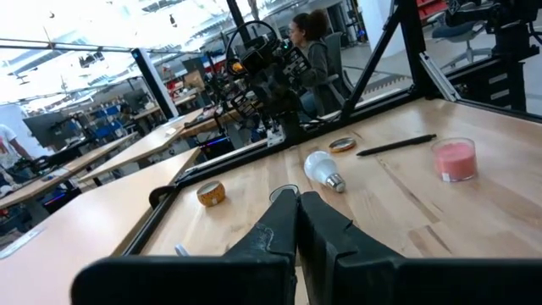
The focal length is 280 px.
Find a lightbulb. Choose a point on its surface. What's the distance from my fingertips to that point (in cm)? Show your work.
Where the fingertips would meet: at (298, 203), depth ≈ 11.0 cm
Lightbulb: at (320, 166), depth ≈ 47.6 cm
Forward = object depth - fingertip depth = 47.6 - 11.0 = 36.6 cm
Right of the fingertips ≈ 7.2 cm
Down from the fingertips ≈ 0.0 cm
Total distance = √(forward² + right² + down²) = √(36.6² + 7.2² + 0.0²) = 37.3 cm
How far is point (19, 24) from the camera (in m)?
3.985
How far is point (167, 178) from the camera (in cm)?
106.7
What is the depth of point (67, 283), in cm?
58.5
